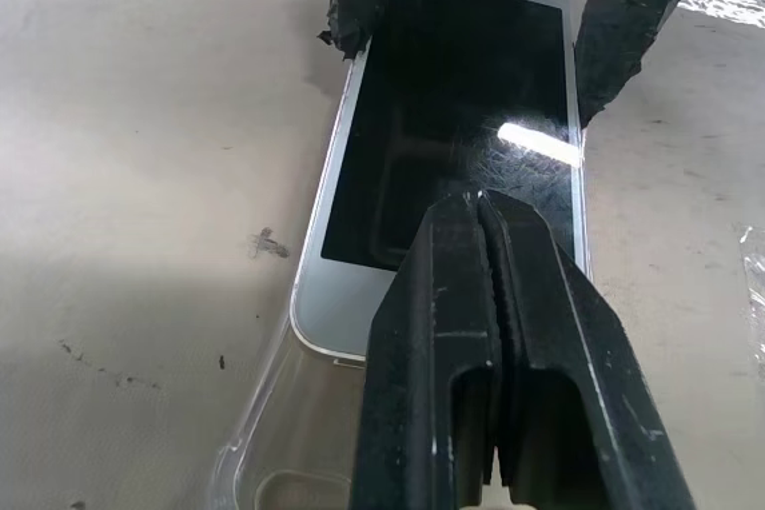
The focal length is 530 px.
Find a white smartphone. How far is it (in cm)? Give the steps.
Pixel: (458, 103)
Opposite edges: (333, 137), (582, 200)
Size in pixels = sqrt((582 - 333)**2 + (200 - 137)**2) = 257 px
True size ~ 5.4 cm
Depth = focal length * true size / size in pixels = 530 * 5.4 / 257 = 11.1 cm
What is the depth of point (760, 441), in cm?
9.1
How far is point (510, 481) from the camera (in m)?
0.060
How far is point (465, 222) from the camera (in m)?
0.080
